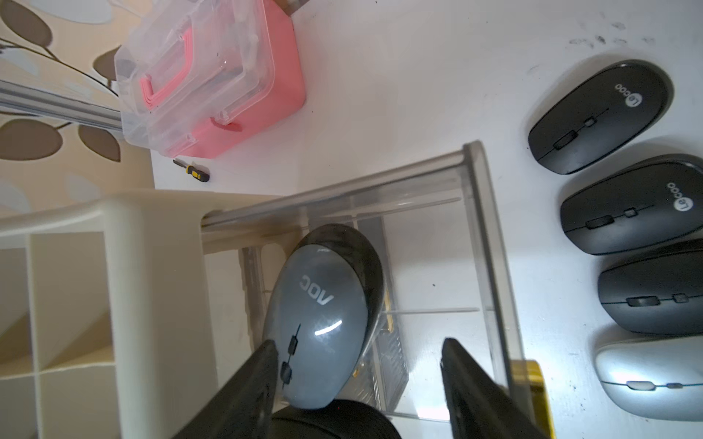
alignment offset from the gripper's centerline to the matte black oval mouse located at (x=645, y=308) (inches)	right by 8.8, down by 2.2
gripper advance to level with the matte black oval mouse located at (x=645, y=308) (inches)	3.1
